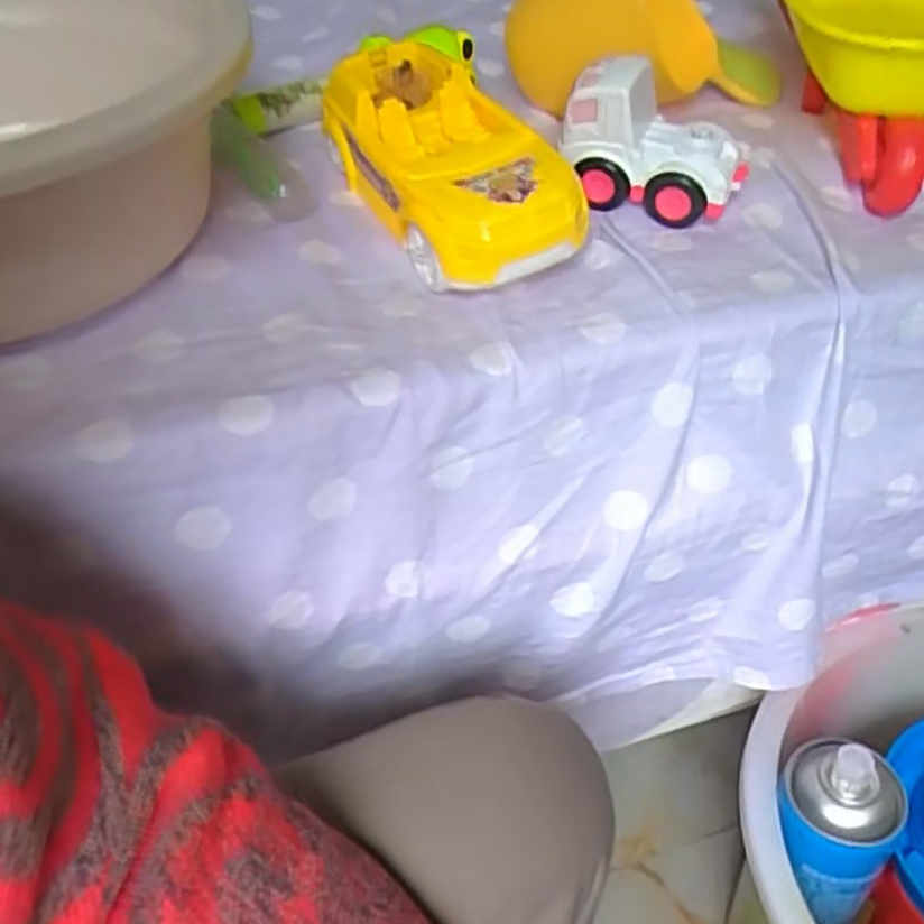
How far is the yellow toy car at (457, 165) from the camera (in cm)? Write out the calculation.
Opposite edges: (359, 50), (536, 272)
Physical span ≈ 14.5 cm
Span in the image = sqrt((536 - 359)^2 + (272 - 50)^2) = 284 px
Focal length ≈ 870 px
Depth = focal length * physical span / span in the image = 870 * 14.5 / 284 = 44.4 cm
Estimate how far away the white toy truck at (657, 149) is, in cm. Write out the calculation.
Opposite edges: (573, 87), (718, 217)
Physical span ≈ 10.2 cm
Span in the image = sqrt((718 - 573)^2 + (217 - 87)^2) = 195 px
Depth = focal length * physical span / span in the image = 870 * 10.2 / 195 = 45.5 cm
